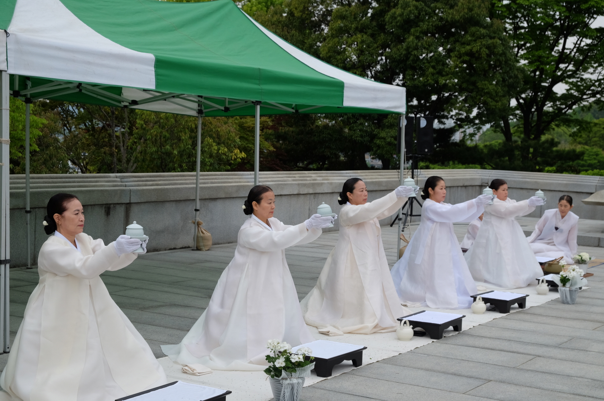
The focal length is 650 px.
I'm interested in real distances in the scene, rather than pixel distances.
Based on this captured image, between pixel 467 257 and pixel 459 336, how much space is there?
3.14 meters

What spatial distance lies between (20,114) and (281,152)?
1265cm

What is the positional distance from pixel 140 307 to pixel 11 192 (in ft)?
9.63

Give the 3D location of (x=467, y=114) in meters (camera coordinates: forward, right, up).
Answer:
(21.69, 5.51, 2.85)

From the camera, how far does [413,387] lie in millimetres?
4410

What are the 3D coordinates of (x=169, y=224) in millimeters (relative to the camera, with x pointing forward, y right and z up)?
(10547, -2144, -391)

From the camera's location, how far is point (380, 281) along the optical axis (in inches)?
240

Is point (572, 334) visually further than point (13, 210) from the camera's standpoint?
No

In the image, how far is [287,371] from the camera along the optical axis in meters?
3.86

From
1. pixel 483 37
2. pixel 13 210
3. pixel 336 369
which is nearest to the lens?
pixel 336 369

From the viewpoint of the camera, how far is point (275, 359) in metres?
3.86

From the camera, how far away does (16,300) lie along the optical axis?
6.70 metres

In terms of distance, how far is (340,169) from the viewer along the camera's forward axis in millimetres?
22922

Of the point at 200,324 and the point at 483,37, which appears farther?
the point at 483,37

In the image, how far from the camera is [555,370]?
16.0ft

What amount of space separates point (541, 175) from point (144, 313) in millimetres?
14393

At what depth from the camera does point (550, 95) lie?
81.4ft

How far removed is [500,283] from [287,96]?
12.3ft

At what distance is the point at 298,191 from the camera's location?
1290cm

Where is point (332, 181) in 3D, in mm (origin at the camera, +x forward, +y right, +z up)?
(13789, 636, 404)

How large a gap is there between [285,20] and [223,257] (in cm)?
1462

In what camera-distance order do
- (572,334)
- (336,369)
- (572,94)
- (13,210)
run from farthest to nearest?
(572,94), (13,210), (572,334), (336,369)

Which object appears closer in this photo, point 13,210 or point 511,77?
point 13,210
